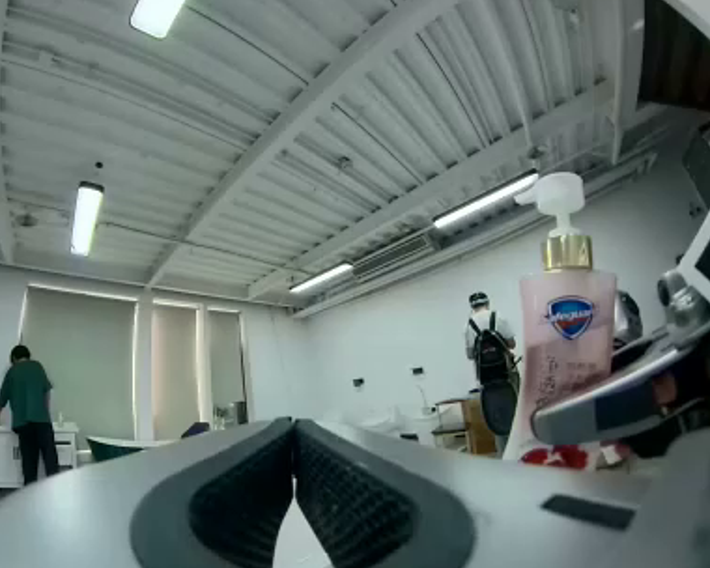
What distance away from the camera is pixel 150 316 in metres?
3.526

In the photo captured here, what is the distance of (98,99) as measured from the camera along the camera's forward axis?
113.4 cm

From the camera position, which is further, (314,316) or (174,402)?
(314,316)

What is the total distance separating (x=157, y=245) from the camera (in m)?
2.928

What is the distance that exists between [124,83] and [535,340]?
7.262ft

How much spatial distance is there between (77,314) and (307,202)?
3516 mm

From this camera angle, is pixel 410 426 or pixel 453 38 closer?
pixel 453 38

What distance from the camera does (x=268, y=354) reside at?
5.024 metres

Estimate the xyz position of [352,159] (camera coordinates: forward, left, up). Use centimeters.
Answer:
(248.1, -0.3, 114.1)

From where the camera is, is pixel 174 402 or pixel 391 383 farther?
pixel 391 383

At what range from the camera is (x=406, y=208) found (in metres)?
3.152

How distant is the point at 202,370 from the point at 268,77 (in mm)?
4187

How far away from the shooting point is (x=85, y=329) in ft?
8.921

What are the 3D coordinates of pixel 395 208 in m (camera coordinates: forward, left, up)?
(3.235, -0.477, 0.867)

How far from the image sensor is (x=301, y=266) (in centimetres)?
402.6

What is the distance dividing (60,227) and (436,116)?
395.1 cm

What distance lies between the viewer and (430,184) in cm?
301.0
